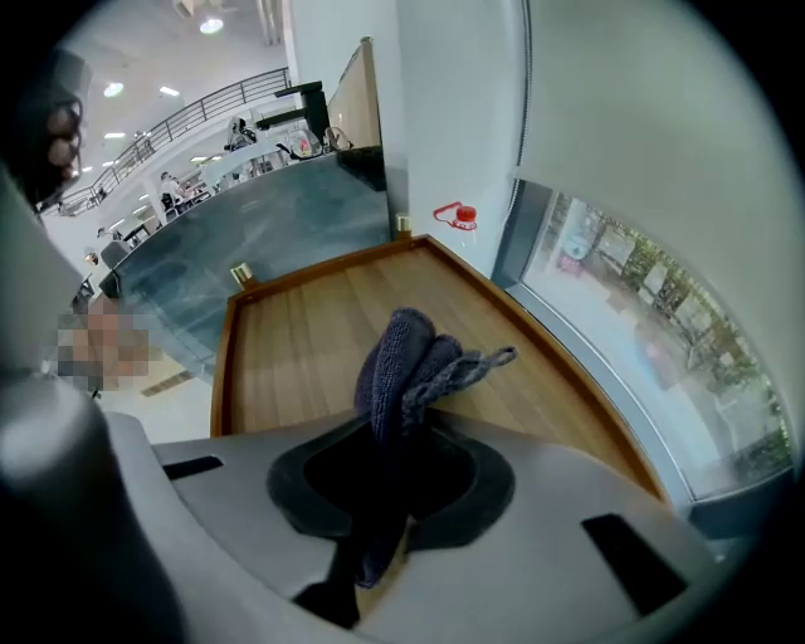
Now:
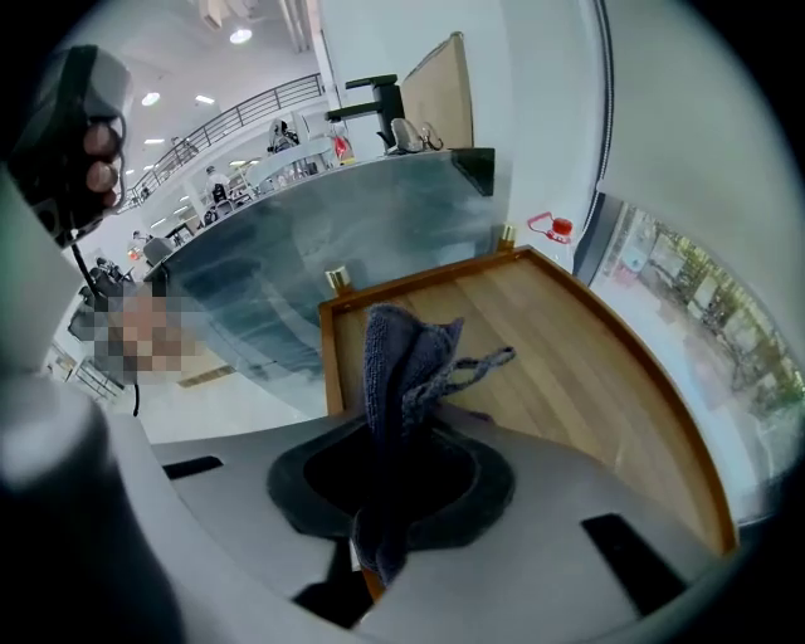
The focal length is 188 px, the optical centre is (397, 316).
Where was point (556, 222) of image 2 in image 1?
[459, 210]
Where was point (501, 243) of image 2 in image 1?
[396, 233]
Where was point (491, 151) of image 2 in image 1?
[378, 150]
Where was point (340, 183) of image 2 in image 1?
[242, 194]
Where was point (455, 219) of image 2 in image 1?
[351, 215]
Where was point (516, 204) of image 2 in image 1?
[417, 196]
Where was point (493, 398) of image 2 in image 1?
[343, 369]
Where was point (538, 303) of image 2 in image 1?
[418, 286]
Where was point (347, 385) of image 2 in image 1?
[237, 360]
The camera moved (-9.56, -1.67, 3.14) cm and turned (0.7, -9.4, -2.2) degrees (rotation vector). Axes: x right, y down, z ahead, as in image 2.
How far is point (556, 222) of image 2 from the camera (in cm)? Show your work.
In image 1: (459, 210)
Lens distortion: too large to triangulate
Depth ≈ 22.4 cm
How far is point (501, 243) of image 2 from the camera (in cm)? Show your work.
In image 1: (396, 233)
Lens distortion: too large to triangulate
Depth ≈ 23.9 cm
